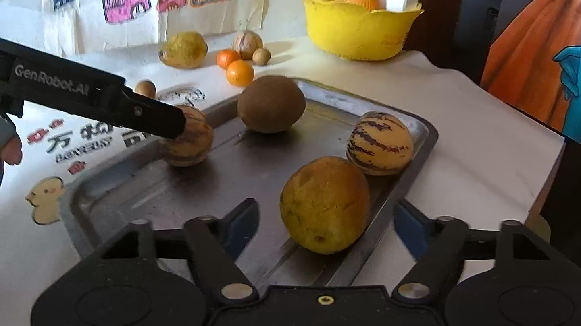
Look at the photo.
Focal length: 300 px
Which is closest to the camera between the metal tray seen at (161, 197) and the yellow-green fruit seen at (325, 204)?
the yellow-green fruit
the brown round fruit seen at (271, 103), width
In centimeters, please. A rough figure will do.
6 cm
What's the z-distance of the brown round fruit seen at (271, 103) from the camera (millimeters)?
268 mm
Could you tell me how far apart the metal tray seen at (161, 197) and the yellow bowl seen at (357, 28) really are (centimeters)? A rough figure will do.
35 cm
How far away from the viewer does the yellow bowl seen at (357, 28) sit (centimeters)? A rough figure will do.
43 cm
